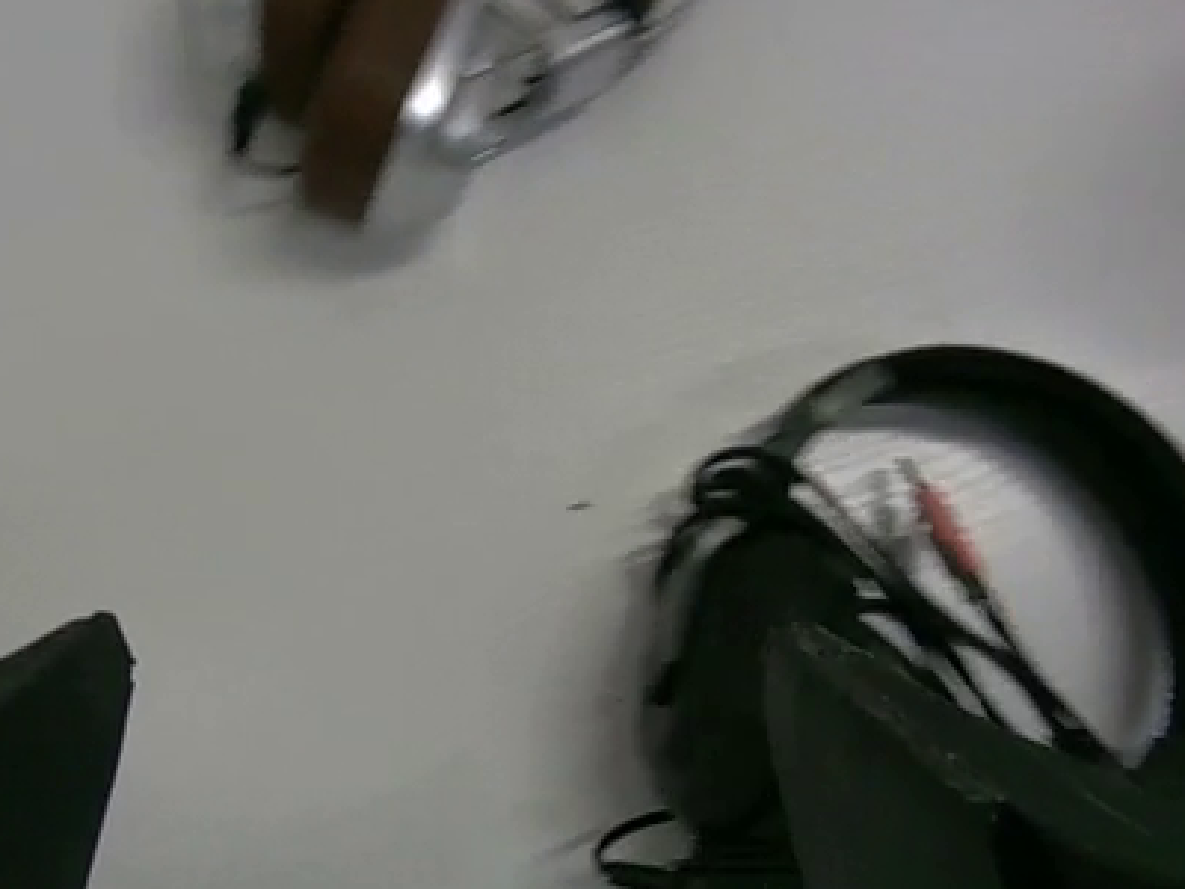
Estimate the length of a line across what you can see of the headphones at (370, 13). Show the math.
Actual size: about 14.4 cm
Edges: (191, 13), (653, 13)
Size in pixels = 653 - 191 = 462 px
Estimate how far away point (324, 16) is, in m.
0.332
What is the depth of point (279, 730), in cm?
35.6
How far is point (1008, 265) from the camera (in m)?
0.384
